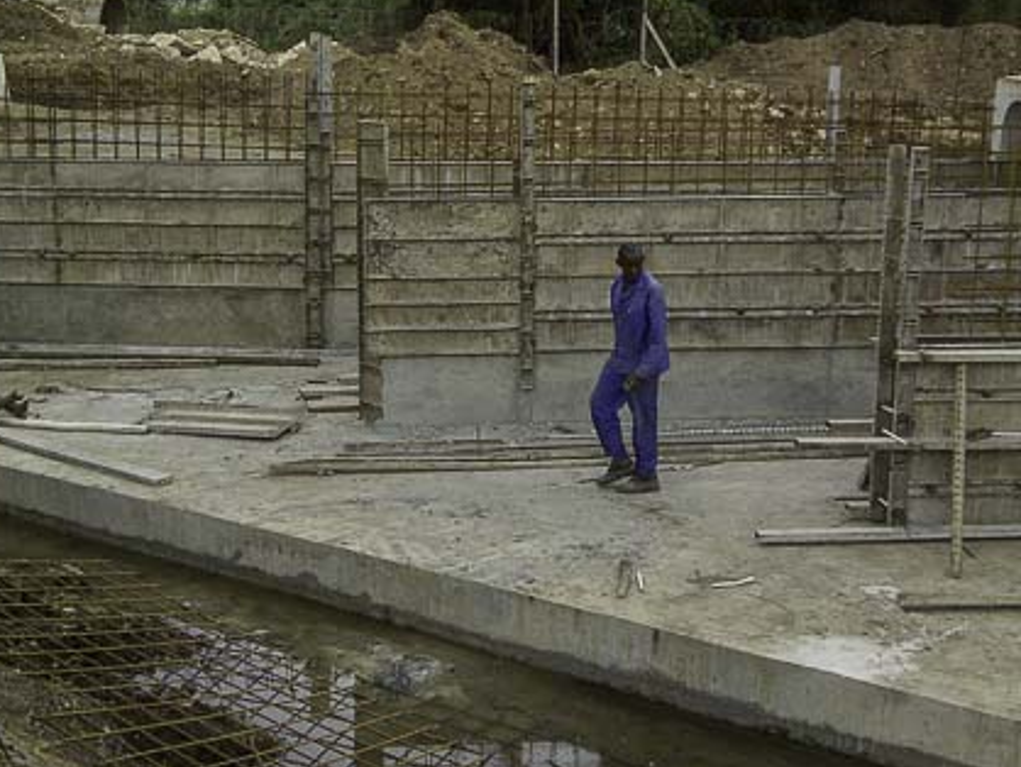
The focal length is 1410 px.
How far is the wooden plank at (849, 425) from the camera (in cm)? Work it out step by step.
Opposite edges: (825, 426), (872, 425)
Actual span ≈ 30.5 cm
Span in pixels = √((872 - 825)² + (426 - 425)²) = 47 px
Distance = focal length × actual span / span in pixels = 1410 × 30.5 / 47 = 915.0 cm
